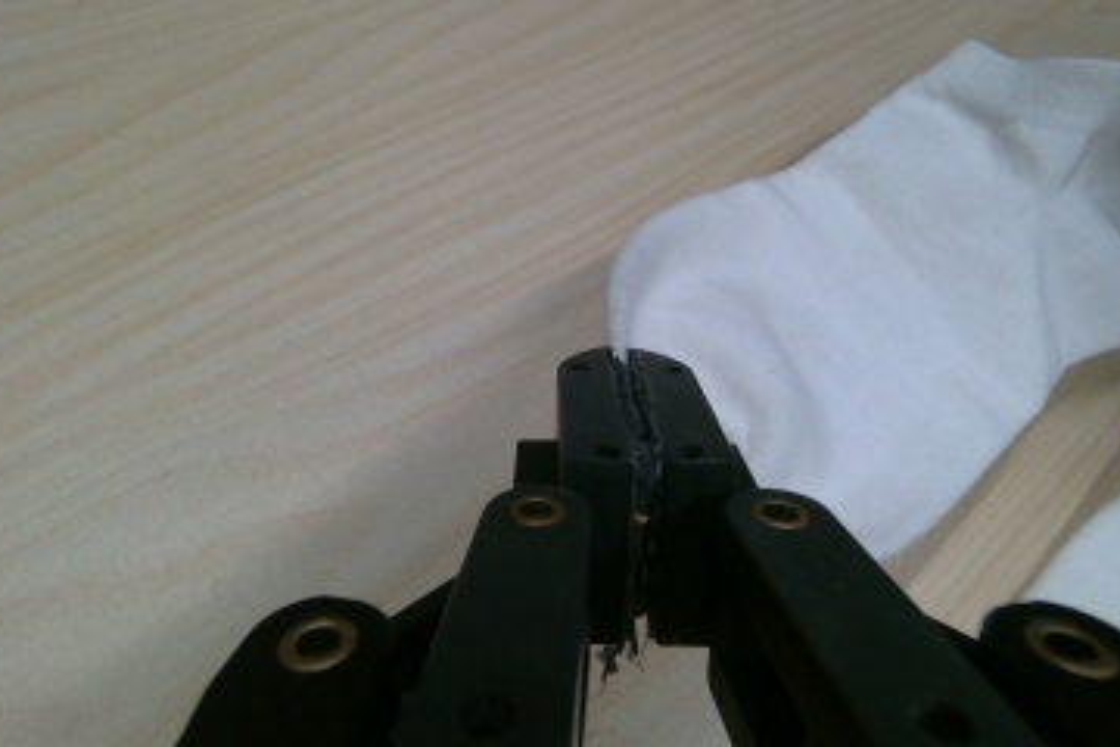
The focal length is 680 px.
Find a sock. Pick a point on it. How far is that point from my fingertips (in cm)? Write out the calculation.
Where the fingertips would meet: at (620, 418), depth ≈ 11.4 cm
Sock: at (882, 287), depth ≈ 16.6 cm
Forward = object depth - fingertip depth = 16.6 - 11.4 = 5.2 cm
Right of the fingertips ≈ 6.9 cm
Down from the fingertips ≈ -2.9 cm
Total distance = sqrt(forward^2 + right^2 + down^2) = sqrt(5.2^2 + 6.9^2 + (-2.9)^2) = 9.1 cm
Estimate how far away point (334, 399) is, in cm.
14.4
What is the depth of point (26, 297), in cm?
14.1
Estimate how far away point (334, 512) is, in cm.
13.3
